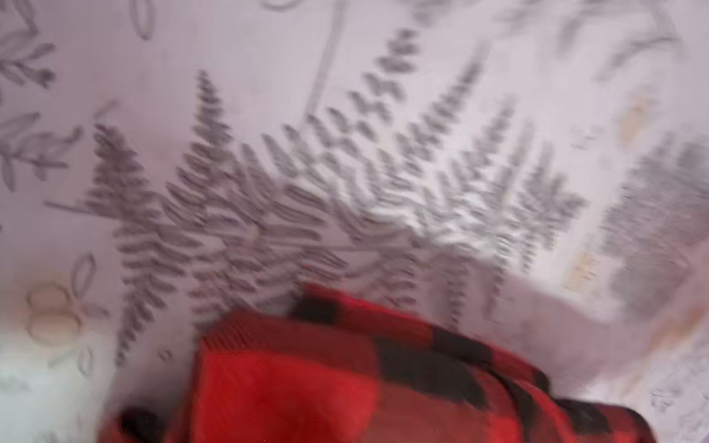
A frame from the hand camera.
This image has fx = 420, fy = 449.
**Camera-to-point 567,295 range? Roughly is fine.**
18cm

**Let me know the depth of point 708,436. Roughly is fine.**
57cm

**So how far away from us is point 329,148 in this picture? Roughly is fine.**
9cm

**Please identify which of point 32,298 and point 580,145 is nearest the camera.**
point 32,298

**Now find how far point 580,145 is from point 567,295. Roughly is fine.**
7cm

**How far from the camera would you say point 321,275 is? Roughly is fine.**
10cm

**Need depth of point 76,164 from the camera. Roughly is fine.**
7cm

